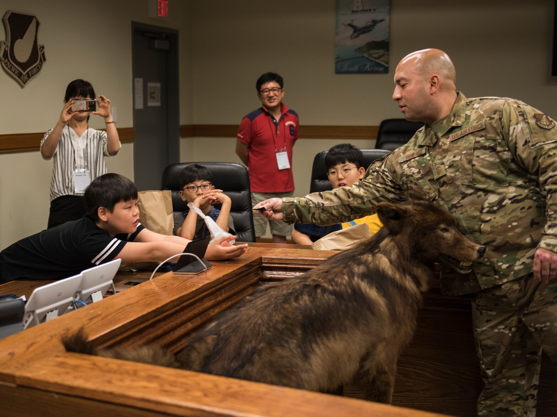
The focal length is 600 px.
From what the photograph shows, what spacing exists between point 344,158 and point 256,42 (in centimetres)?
440

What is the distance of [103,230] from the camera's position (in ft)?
8.25

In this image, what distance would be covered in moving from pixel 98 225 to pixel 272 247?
2.50 ft

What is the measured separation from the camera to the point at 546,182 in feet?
6.31

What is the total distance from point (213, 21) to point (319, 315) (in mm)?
6526

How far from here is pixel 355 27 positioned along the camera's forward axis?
7.01m

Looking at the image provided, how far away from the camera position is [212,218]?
3435mm

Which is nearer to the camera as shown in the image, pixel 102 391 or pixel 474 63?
pixel 102 391

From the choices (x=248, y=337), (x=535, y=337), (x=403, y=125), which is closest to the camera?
(x=248, y=337)

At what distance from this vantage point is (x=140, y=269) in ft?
8.67

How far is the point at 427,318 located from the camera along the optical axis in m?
2.29

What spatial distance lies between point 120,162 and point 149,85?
1146 millimetres

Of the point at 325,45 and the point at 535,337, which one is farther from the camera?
the point at 325,45

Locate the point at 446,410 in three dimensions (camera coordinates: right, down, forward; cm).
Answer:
(64, 78, 234)

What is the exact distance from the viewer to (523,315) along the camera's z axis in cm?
202

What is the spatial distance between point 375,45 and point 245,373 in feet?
20.2

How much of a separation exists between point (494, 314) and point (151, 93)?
5439 mm

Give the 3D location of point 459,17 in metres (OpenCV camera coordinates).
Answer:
(2.01, -2.12, 6.77)

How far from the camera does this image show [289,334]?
147cm

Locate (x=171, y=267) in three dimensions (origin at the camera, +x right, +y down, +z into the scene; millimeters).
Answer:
(-451, 250, 2527)

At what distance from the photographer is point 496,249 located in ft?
6.63

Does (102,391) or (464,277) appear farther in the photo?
(464,277)

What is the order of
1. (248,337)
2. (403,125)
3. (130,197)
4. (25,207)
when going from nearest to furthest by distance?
1. (248,337)
2. (130,197)
3. (25,207)
4. (403,125)
